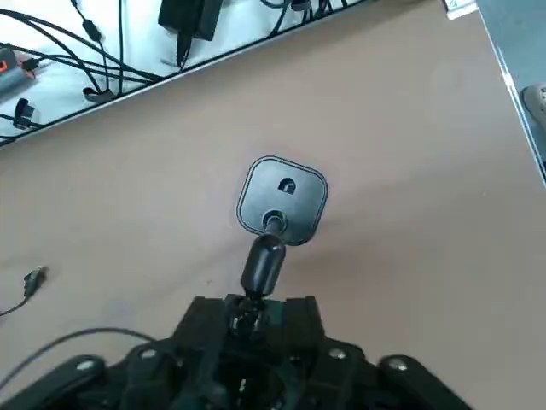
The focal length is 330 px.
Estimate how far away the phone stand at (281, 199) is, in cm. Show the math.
Physical span: about 12.6 cm
Edges: (243, 187), (321, 213)
Span in the image = sqrt((321 - 243)^2 + (213 - 187)^2) = 82 px
Distance = focal length * physical span / span in the image = 330 * 12.6 / 82 = 50.7 cm
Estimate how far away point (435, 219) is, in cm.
51.7
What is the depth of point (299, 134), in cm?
51.8
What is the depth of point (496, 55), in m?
0.514
